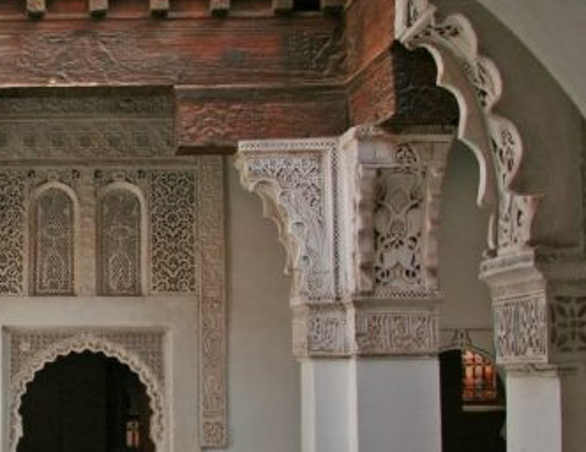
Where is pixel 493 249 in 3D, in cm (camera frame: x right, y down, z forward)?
(51, 6, 340)

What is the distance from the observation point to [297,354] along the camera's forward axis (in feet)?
19.8

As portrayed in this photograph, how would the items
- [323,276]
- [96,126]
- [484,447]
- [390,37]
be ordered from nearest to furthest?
[390,37], [323,276], [96,126], [484,447]

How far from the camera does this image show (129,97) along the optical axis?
7452 mm

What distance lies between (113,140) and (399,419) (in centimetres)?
282

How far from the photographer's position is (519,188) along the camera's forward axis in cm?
317

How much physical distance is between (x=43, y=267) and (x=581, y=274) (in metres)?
5.03

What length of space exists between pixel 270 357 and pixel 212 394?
420 mm

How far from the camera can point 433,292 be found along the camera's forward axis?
5.63 meters

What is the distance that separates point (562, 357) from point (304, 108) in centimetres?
284

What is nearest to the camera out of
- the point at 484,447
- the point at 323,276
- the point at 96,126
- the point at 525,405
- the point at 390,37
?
the point at 525,405

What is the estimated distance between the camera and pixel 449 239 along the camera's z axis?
7.99 m

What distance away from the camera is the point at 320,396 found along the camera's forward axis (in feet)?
19.4

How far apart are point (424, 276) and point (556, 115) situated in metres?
2.50

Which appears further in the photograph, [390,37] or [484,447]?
[484,447]

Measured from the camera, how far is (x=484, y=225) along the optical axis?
26.0ft

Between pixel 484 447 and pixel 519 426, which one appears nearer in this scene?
pixel 519 426

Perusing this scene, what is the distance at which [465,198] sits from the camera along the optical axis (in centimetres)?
805

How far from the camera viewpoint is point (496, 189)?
11.2 feet

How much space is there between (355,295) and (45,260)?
107 inches

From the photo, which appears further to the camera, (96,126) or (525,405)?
(96,126)

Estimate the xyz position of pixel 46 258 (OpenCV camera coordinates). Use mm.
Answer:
(-1460, 193, 7657)

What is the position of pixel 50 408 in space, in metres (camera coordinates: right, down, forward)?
(-2.22, 1.68, 11.81)
